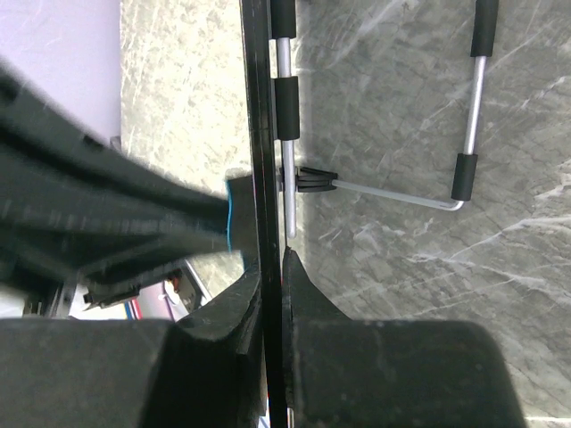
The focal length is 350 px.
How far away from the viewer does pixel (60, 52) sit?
Roughly 54.9cm

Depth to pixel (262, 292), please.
Roughly 9.7cm

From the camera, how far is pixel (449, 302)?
Roughly 22.8cm

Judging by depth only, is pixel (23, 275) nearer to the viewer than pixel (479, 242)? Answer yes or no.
Yes

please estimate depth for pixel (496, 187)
Roughly 19.0cm

